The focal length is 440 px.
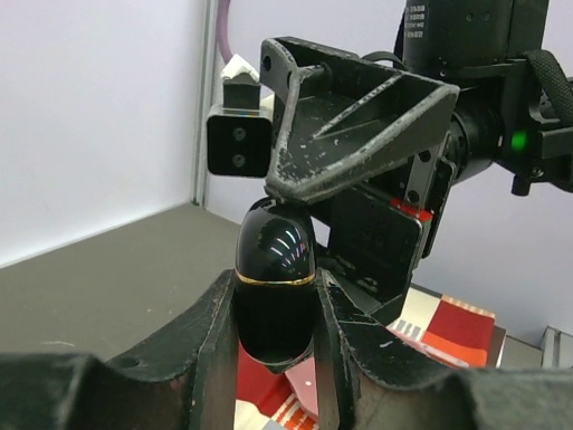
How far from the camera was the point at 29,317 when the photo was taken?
0.540 metres

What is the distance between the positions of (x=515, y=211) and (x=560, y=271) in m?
0.113

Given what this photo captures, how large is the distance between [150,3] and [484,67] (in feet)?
2.226

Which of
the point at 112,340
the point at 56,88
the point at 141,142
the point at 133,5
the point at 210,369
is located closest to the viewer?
the point at 210,369

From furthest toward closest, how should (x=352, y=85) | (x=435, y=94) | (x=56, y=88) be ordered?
(x=56, y=88) > (x=352, y=85) > (x=435, y=94)

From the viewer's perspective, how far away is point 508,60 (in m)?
0.238

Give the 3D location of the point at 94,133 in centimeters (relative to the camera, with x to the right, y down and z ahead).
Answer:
(-32.7, -13.8, 73.2)

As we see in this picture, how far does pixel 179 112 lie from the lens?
0.884m

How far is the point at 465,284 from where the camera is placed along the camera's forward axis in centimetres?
74.7

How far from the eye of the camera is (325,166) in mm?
134

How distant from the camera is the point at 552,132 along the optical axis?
233 mm

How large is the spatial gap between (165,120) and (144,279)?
351 mm

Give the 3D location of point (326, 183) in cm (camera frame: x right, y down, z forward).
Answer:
(1.2, -0.9, 13.0)

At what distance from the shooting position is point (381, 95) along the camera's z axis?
0.165 metres

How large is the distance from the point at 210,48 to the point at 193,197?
12.80 inches

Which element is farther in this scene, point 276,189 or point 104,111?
point 104,111

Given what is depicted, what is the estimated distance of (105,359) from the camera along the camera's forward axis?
49.7 cm

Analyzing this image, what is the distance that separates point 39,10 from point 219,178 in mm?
470

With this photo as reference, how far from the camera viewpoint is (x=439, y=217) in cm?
19.9

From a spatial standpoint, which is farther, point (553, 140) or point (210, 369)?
point (553, 140)

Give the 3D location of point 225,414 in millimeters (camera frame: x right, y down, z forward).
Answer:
(-14, 46, 99)

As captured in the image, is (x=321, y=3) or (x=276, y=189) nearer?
(x=276, y=189)

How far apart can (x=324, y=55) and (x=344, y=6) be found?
614mm
